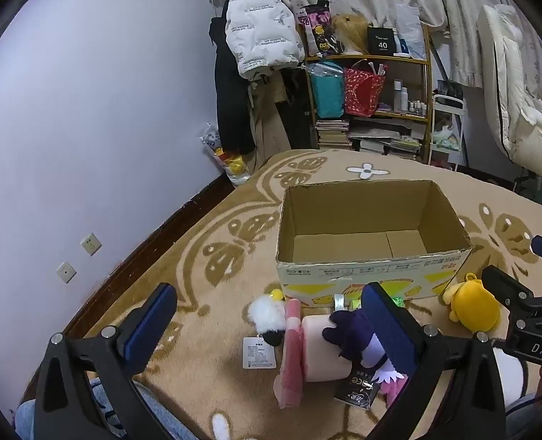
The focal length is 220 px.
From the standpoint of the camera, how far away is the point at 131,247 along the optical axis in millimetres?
1005

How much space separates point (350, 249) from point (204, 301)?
0.254m

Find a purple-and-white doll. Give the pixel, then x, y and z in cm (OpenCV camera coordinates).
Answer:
(356, 337), at (8.4, 11.4, 17.9)

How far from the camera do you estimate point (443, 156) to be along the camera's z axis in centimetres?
102.5

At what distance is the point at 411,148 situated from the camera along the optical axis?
1.015m

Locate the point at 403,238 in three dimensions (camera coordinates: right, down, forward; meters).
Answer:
(0.234, 0.032, 0.335)

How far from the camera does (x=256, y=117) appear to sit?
1136 millimetres

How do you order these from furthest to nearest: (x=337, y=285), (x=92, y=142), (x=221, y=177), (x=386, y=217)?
(x=221, y=177), (x=92, y=142), (x=386, y=217), (x=337, y=285)

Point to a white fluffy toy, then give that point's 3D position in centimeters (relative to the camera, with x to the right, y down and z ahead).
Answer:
(266, 317), at (-0.5, 11.6, 24.2)

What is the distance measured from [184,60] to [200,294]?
1.246 m

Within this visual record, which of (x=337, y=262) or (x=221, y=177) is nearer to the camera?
(x=337, y=262)

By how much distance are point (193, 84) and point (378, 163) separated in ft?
3.605

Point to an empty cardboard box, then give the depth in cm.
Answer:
(371, 266), 20.3 cm

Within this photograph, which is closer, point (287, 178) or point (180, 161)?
point (287, 178)

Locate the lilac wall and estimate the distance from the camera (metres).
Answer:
(95, 131), 0.691 metres

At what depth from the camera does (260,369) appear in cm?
22.7

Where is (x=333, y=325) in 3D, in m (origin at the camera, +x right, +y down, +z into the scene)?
(0.066, 0.112, 0.205)

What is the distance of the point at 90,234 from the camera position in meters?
0.785

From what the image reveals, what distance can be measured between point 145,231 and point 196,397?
3.502 ft

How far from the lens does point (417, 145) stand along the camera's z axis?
98.6cm

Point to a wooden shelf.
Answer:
[424,62]

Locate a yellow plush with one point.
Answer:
(475, 309)

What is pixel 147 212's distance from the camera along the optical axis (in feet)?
3.469
